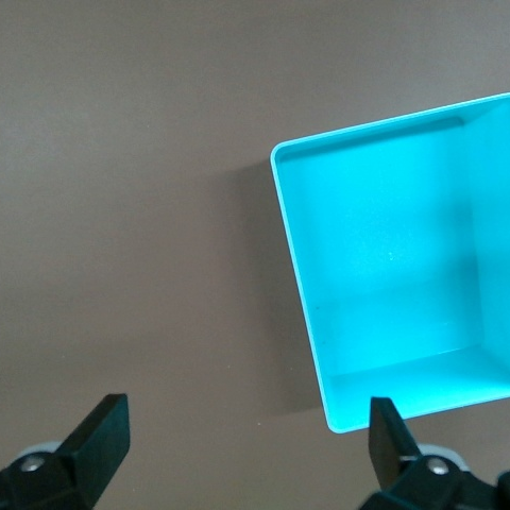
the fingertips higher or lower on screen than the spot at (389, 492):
higher
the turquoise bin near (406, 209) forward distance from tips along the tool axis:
344 mm
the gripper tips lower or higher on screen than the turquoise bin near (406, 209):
lower
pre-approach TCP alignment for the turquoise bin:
167 mm right / 77 mm up
